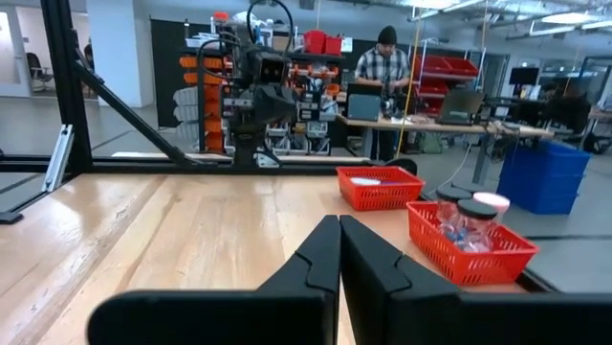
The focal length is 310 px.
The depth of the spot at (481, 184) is 2.881 m.
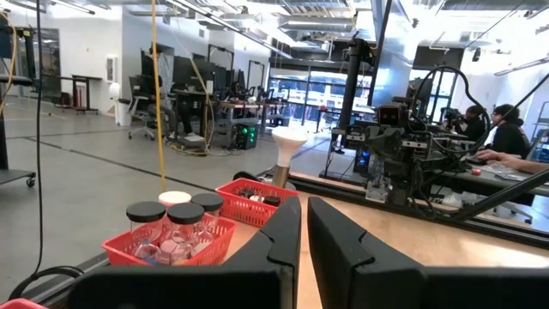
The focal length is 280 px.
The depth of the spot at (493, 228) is 0.656 m.
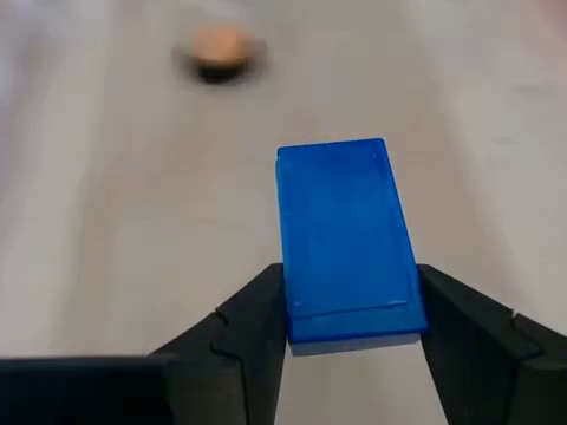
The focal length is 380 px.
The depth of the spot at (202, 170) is 0.200 m.
